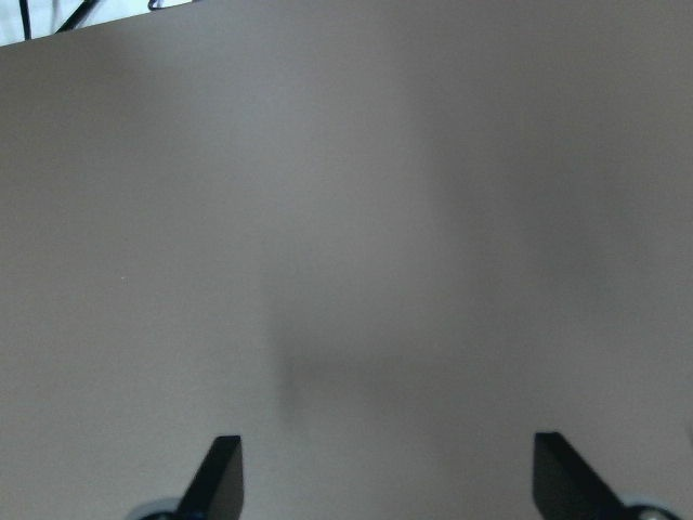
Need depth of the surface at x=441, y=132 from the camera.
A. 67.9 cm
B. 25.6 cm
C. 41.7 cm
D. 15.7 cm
B. 25.6 cm
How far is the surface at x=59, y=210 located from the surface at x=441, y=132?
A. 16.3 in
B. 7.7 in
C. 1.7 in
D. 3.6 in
B. 7.7 in
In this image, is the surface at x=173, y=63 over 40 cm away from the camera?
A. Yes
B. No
B. No
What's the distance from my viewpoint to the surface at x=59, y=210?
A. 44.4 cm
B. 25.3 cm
B. 25.3 cm
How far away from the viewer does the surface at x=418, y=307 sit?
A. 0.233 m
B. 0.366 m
A. 0.233 m
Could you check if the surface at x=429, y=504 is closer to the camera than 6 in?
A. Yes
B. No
B. No
